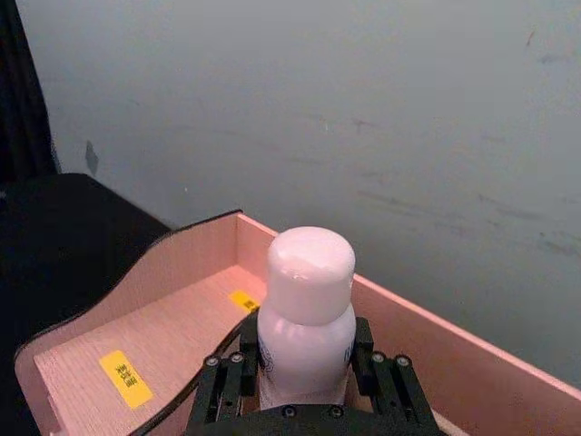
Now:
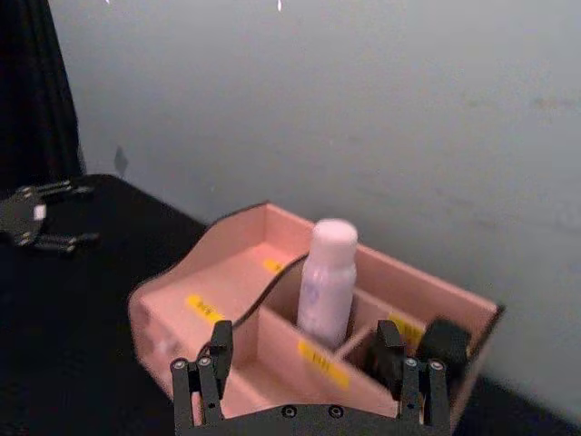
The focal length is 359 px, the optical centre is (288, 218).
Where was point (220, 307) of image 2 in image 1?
[152, 373]
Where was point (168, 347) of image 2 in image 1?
out of view
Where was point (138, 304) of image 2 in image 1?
[28, 366]
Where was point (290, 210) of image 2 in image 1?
[277, 218]
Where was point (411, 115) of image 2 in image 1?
[444, 81]
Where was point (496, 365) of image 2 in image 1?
out of view
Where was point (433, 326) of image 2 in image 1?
out of view
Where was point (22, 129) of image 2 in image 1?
out of view
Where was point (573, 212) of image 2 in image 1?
out of view
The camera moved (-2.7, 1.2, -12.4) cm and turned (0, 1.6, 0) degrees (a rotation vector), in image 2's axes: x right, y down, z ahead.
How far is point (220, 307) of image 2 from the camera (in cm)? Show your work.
Same point in image 1: (152, 373)
Lens distortion: small
Corrected for the turn = (152, 373) rotated by (0, -1.6, 0) degrees = (140, 375)
Disparity in x = 140 − 220 = -80 px
Pixels from centre = 140 − 288 = -148 px
Depth = (focal length × move right − pixels from centre × move ahead) / disparity = (359 × (-2.7) − (-148) × (-12.4)) / (-80) = (-969.3 − 1835.2) / (-80) = -2804.5 / (-80) = 35.1 cm
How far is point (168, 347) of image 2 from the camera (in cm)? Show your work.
Same point in image 1: out of view, so can't triangulate
Depth by eye ≈ 32.6 cm
